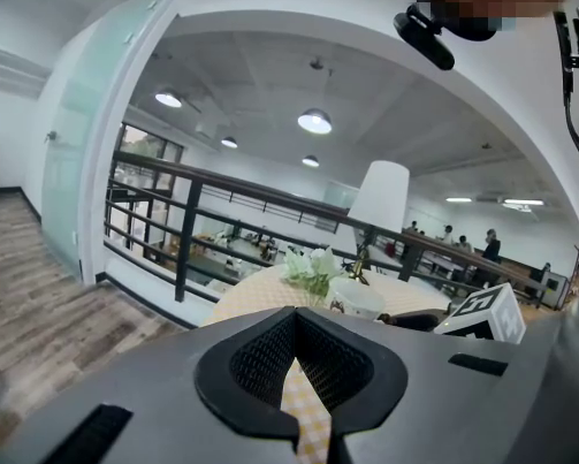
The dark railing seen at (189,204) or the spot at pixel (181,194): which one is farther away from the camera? The spot at pixel (181,194) is farther.
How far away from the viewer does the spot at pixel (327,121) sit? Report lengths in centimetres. The spot at pixel (327,121) sits about 210.0cm away.
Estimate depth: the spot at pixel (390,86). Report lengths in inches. Around 83.1in.
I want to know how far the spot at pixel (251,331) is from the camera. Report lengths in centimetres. Its depth is about 7.5cm.
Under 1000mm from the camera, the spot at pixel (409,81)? no
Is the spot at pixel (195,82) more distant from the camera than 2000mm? yes
